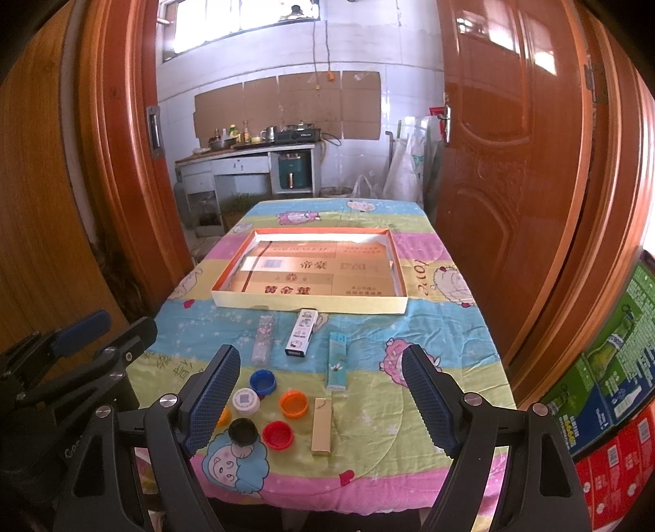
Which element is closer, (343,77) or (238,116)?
(343,77)

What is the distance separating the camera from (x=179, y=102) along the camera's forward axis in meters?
1.821

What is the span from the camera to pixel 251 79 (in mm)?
1698

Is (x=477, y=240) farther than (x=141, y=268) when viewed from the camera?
Yes

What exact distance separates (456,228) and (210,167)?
1.806 meters

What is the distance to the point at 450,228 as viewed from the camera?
1.024 metres

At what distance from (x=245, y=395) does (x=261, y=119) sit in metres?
2.361

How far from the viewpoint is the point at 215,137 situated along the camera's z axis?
201.6cm

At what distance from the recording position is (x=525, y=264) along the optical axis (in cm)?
50.3

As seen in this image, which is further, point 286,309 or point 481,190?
point 481,190

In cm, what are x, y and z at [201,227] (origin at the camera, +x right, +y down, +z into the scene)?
(-113.4, -48.7, 212.4)

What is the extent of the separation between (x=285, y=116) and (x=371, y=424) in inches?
92.54

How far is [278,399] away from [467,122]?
1.054 m

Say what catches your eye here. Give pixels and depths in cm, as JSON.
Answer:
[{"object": "shallow tray", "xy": [312, 306], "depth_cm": 36.5}]

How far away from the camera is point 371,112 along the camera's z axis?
1811 millimetres

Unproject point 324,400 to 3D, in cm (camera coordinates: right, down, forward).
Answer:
(0.1, 12.9, 25.1)

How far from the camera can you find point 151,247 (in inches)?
14.58

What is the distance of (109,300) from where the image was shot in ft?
0.917
